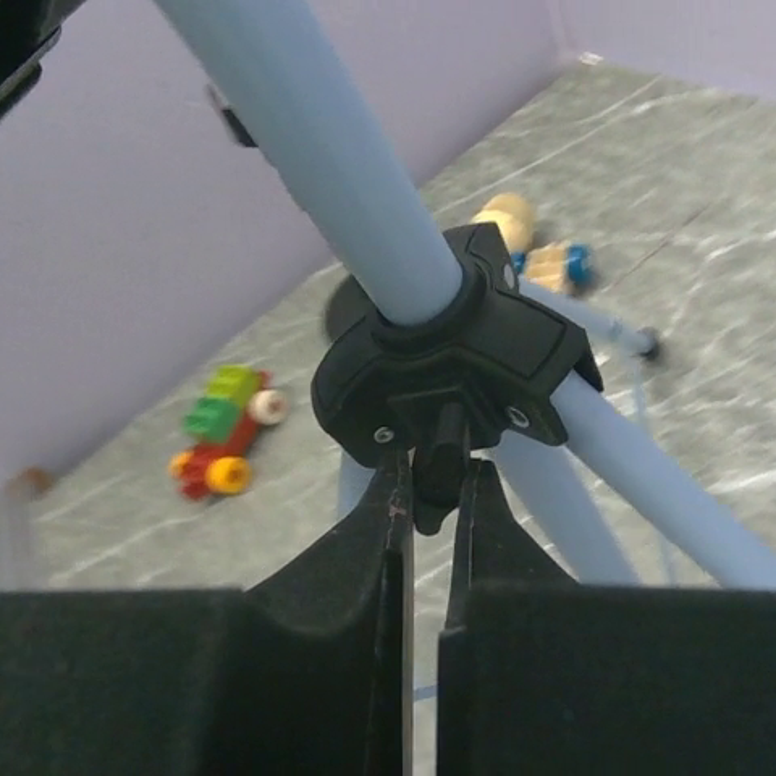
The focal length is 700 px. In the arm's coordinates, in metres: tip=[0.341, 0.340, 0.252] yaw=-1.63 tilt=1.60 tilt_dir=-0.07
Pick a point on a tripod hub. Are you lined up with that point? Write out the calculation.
Tripod hub: at (453, 364)
Spot straight below the gripper: (444, 472)
Gap right in the image ≈ 0.012 m
Gap up in the image ≈ 0.009 m
Image right, in the arm's axes = (cos(yaw), sin(yaw)) = (cos(-1.63), sin(-1.63)) = (-0.059, -0.998)
Image up, in the arm's axes = (-sin(yaw), cos(yaw)) = (0.998, -0.059)
Move = gap right × image right + gap up × image up = 0.012 × (-0.059, -0.998) + 0.009 × (0.998, -0.059) = (0.008, -0.013) m
Target = tip + move = (0.341, 0.340) + (0.008, -0.013) = (0.349, 0.327) m
Length of the move = √(0.008² + (-0.013)²) = 0.015 m
Lined up (within 0.02 m)? 0.015 < 0.02, so yes
